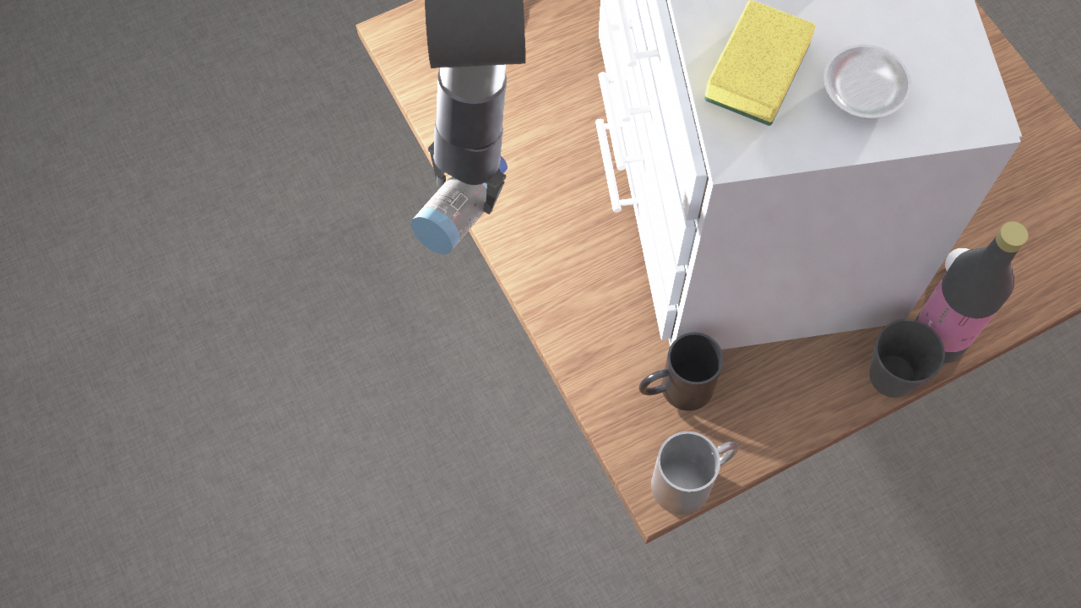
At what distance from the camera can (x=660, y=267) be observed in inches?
63.11

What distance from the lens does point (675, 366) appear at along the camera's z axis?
1685mm

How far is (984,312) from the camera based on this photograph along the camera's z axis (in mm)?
1533

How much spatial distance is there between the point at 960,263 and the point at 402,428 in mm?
1344

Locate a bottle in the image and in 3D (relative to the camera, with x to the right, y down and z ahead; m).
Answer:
[973,291], at (0.506, -0.014, 1.510)

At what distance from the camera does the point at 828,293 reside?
1.575 meters

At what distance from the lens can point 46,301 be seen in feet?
8.860

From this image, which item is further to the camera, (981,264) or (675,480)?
(675,480)

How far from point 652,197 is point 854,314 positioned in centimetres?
30.8

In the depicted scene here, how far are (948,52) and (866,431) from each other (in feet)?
4.481

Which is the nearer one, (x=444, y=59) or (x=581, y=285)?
(x=444, y=59)

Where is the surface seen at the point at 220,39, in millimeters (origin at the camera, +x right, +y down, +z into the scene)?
(-733, -607, 2962)

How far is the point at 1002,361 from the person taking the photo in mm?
2633

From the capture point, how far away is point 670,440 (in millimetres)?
1544

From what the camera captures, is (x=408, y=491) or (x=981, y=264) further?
(x=408, y=491)

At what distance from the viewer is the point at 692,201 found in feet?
4.390

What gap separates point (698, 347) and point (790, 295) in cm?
14.2

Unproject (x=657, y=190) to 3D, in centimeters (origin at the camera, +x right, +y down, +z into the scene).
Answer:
(14.0, -13.6, 154.4)
